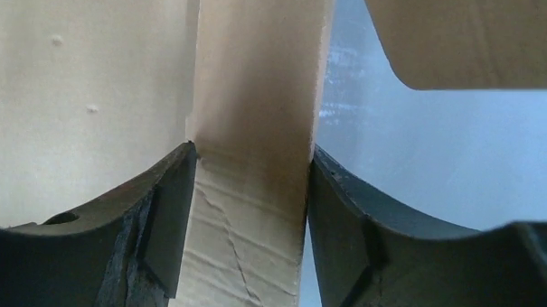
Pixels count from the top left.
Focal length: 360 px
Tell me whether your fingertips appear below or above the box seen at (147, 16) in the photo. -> Below
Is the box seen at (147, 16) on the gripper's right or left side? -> Left
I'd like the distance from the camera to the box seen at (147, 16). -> About 168 millimeters
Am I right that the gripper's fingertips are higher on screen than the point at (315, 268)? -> Yes
